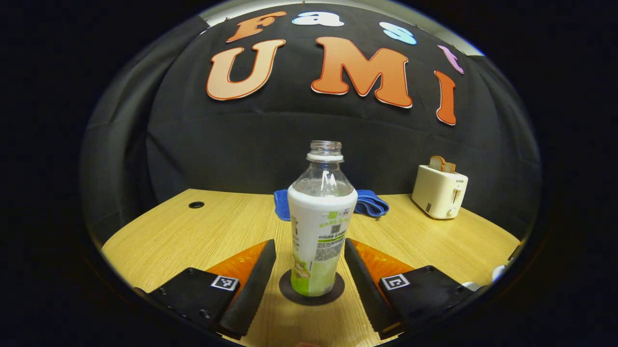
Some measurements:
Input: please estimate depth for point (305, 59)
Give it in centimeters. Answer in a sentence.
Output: That's 32.9 centimetres.
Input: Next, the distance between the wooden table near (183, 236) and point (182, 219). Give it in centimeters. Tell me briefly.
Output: Approximately 8.0 centimetres.
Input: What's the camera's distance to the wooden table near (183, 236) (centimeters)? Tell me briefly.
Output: Estimated at 20.8 centimetres.
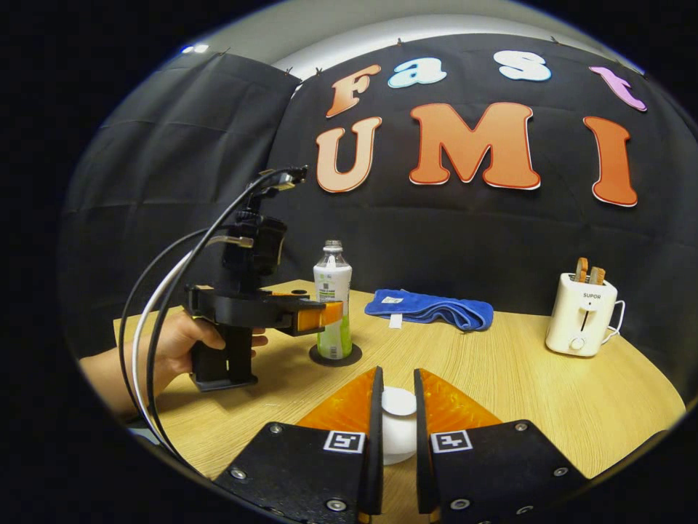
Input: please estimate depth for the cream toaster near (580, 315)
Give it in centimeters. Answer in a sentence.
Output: That's 22.6 centimetres.
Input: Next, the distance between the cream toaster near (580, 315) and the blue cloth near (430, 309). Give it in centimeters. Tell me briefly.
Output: Approximately 35.1 centimetres.
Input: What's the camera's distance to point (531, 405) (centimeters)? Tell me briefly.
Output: Estimated at 16.9 centimetres.
